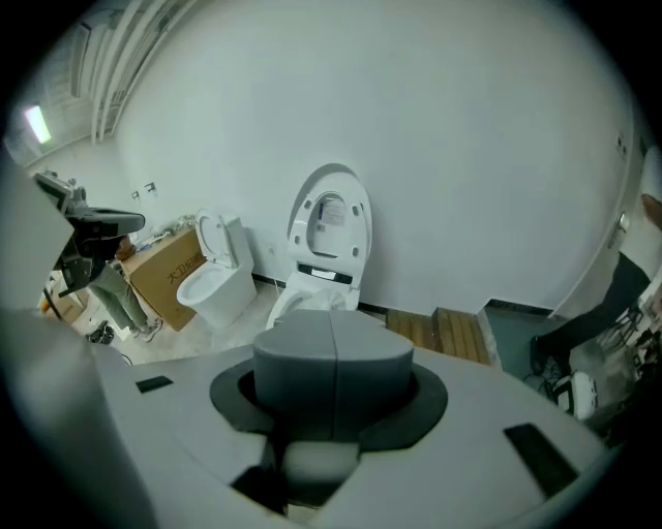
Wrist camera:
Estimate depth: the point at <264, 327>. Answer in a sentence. The estimated depth of the point at <264, 327> from the camera is 42.6in.
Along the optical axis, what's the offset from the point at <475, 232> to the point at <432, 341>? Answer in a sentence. The point at <432, 341> is farther from the camera than the point at <475, 232> by 10.1in.
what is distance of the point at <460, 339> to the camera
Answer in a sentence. From the lens, the point at <460, 339> is about 30.8in away.
